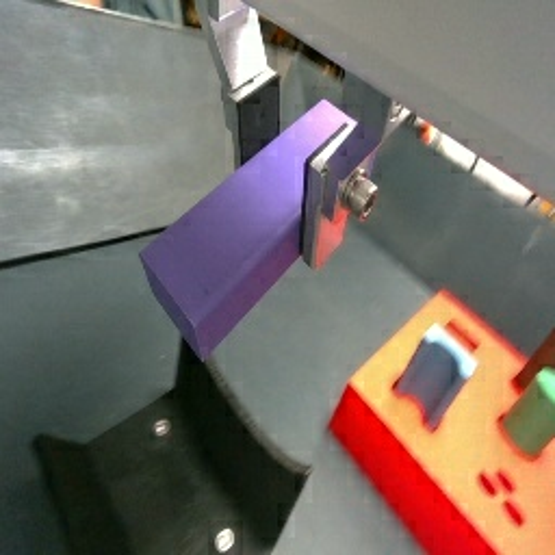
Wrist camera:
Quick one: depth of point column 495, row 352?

about 38.7 centimeters

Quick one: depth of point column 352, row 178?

about 10.6 centimeters

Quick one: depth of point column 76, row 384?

about 26.3 centimeters

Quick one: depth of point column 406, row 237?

about 56.1 centimeters

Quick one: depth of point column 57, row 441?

about 20.6 centimeters

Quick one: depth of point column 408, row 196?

about 55.5 centimeters

